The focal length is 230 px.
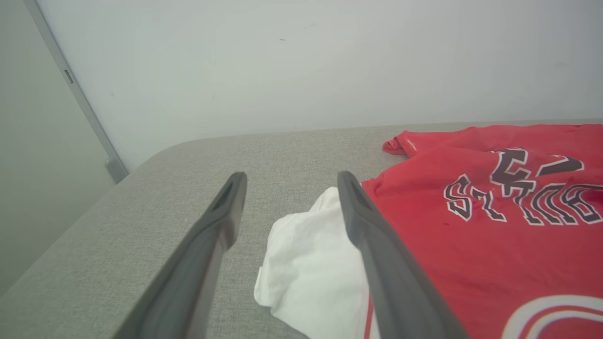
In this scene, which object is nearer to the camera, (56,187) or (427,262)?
(427,262)

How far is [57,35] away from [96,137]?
0.288 metres

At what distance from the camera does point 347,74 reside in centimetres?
56.6

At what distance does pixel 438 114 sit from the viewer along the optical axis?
1.958ft

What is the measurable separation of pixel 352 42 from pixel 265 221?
1.527ft

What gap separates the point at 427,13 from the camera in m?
0.484

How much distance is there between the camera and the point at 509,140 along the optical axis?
30.4 cm

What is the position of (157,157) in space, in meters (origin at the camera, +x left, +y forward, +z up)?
(0.283, 0.457, 0.009)

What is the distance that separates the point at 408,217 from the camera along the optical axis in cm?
22.7

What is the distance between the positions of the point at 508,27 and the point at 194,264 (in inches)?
28.34

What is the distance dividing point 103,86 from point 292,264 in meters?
0.768

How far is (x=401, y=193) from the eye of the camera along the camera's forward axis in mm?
254

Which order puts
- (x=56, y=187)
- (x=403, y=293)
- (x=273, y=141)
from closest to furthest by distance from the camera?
(x=403, y=293)
(x=273, y=141)
(x=56, y=187)

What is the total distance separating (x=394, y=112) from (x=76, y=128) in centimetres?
89.1

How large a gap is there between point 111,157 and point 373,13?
2.892 ft

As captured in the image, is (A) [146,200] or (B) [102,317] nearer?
(B) [102,317]

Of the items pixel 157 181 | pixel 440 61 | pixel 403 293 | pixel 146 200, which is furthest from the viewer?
pixel 440 61

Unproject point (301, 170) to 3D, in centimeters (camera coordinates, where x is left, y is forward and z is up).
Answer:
(-0.2, 33.4, -1.2)

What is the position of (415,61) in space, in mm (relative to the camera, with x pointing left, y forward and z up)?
(-272, 536, 239)

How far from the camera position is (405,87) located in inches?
22.47

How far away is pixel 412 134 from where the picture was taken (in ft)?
1.057

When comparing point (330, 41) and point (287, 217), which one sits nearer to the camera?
point (287, 217)

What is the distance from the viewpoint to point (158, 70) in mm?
606
